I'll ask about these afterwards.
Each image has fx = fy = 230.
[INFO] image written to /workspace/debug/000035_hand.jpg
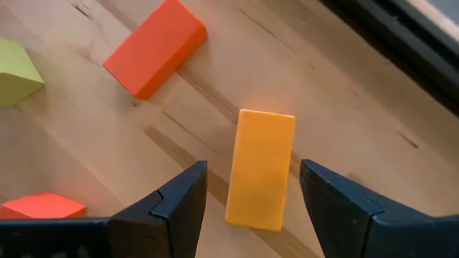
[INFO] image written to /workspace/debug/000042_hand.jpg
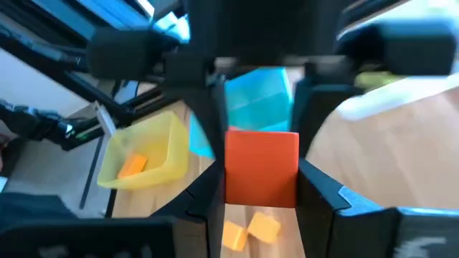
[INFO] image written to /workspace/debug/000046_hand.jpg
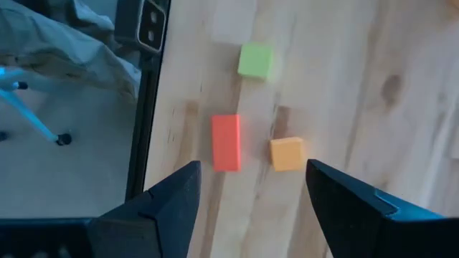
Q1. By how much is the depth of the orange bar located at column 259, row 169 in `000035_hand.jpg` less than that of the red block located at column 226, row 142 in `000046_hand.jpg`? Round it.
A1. 0.13 m

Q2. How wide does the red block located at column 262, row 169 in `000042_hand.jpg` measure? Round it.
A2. 0.03 m

